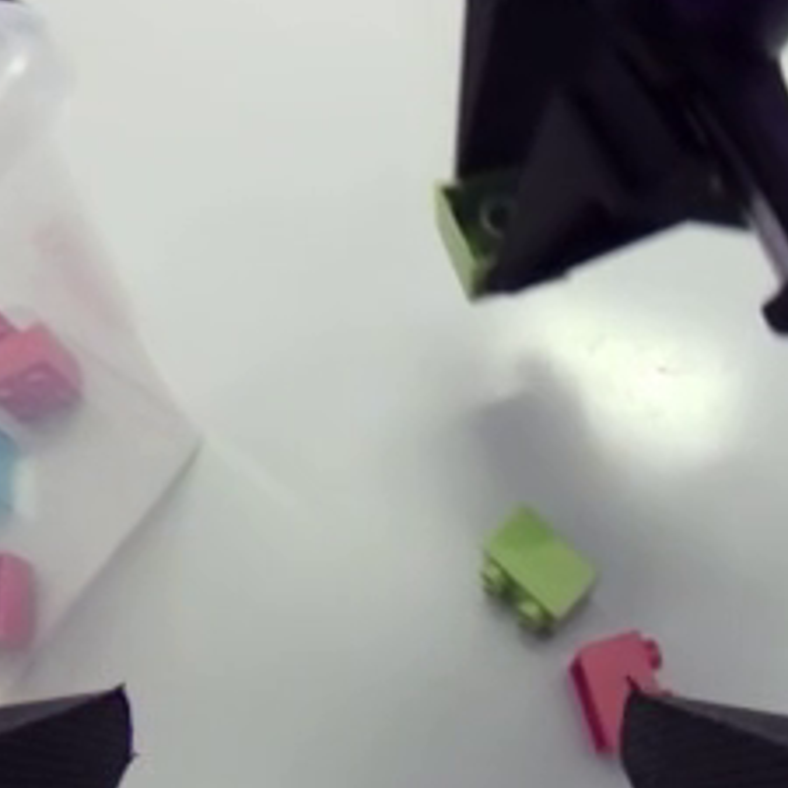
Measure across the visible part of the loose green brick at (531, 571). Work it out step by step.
Physical size ≈ 3.3 cm
Opposite edges: (492, 535), (574, 612)
Size in the image = √((574 - 492)² + (612 - 535)²) = 112 px
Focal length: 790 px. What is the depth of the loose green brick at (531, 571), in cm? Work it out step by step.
Depth = focal length × physical size / size in the image = 790 × 3.3 / 112 = 23.3 cm
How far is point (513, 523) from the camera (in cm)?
23.1
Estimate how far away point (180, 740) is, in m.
0.258
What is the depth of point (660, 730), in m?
0.097
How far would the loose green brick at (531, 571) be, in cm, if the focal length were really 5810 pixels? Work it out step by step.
Depth = focal length × physical size / size in the image = 5810 × 3.3 / 112 = 171.2 cm
